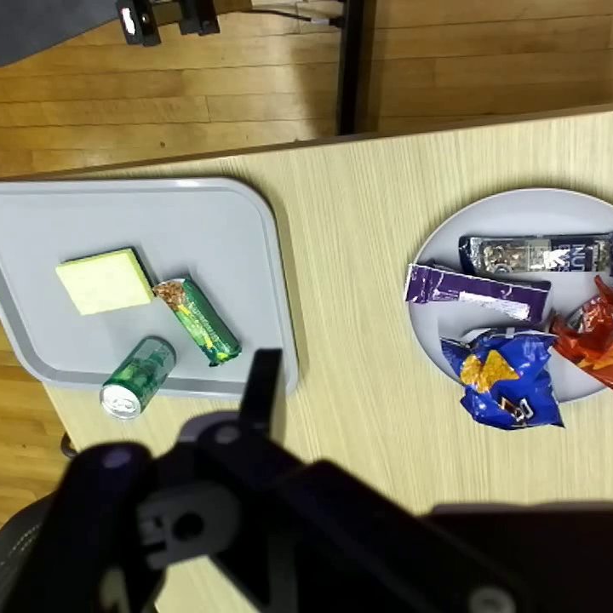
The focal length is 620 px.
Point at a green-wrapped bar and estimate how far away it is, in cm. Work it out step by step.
Position in the image: (198, 318)
Edge pixels: (169, 280), (230, 359)
Size in pixels = sqrt((230 - 169)^2 + (359 - 280)^2) = 100 px
Real size: about 12.3 cm
Distance from the camera = focal length * real size / size in pixels = 620 * 12.3 / 100 = 76.3 cm
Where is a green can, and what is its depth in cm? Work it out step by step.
Position in the image: (138, 375)
Edge pixels: (110, 414), (167, 342)
Size in pixels = sqrt((167 - 110)^2 + (414 - 342)^2) = 92 px
Real size: about 11.3 cm
Distance from the camera = focal length * real size / size in pixels = 620 * 11.3 / 92 = 76.2 cm
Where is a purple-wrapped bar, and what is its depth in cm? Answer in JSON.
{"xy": [480, 291], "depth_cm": 63.8}
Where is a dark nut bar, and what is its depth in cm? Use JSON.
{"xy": [544, 254], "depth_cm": 61.8}
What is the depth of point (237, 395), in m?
0.813
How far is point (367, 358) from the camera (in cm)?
75.7
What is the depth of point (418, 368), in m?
0.747
